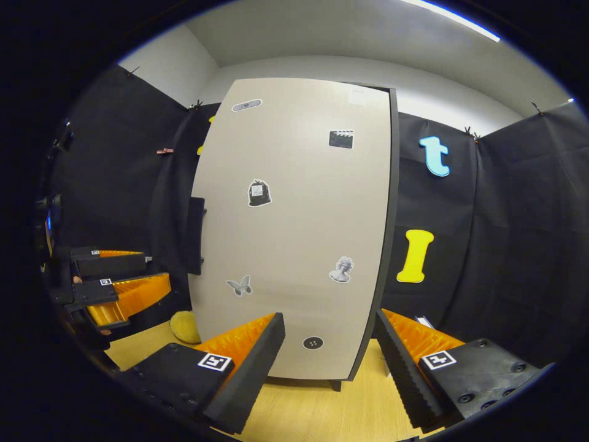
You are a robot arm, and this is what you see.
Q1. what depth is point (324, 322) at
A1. 28.7 cm.

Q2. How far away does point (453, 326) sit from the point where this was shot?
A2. 59.9 cm.

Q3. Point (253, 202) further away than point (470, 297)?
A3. No.

